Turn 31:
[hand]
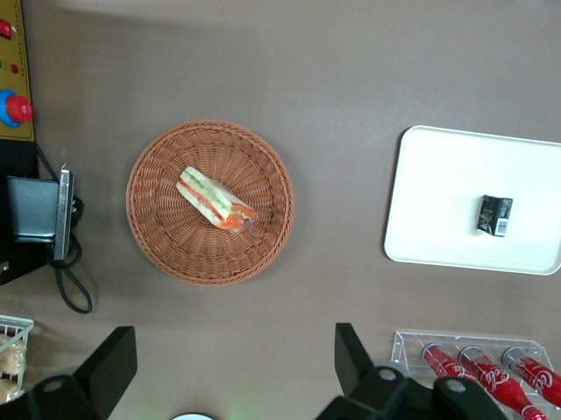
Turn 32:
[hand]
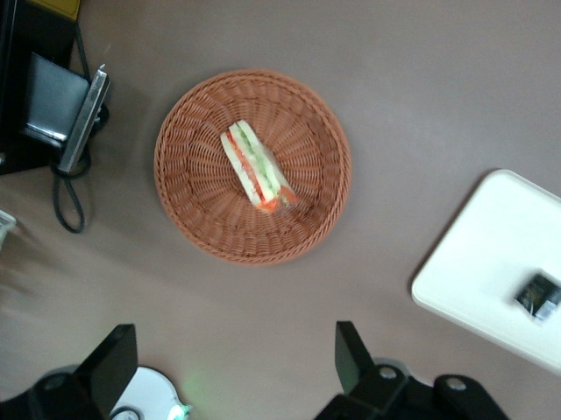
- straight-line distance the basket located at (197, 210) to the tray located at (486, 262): 50.7 cm
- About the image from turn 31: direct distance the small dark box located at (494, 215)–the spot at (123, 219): 70.3 cm
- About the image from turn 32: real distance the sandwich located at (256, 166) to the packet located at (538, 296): 52.5 cm
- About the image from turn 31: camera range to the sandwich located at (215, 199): 54.4 cm
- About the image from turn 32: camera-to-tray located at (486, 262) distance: 59.1 cm
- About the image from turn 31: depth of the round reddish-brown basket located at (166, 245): 63.3 cm
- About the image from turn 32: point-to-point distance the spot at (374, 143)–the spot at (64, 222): 54.9 cm
